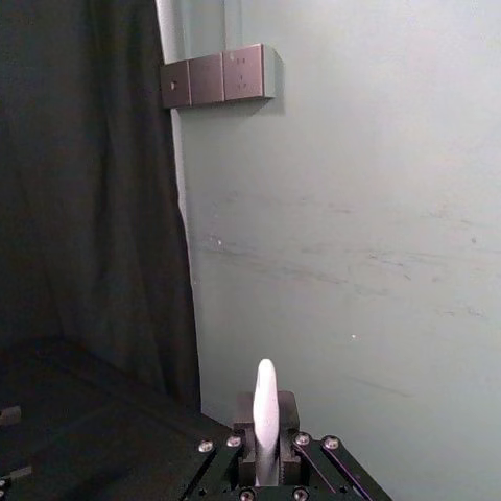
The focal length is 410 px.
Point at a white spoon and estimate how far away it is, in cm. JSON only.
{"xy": [264, 412], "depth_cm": 14.1}
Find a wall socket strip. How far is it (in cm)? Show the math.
Location: (215, 74)
Edges: (217, 53), (222, 101)
Span in pixels = sqrt((222 - 217)**2 + (101 - 53)**2) = 48 px
Physical span ~ 8.7 cm
Depth = focal length * physical span / span in pixels = 410 * 8.7 / 48 = 74.3 cm
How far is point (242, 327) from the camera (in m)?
0.948
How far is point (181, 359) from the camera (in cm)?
102.8
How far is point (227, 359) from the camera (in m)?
1.007
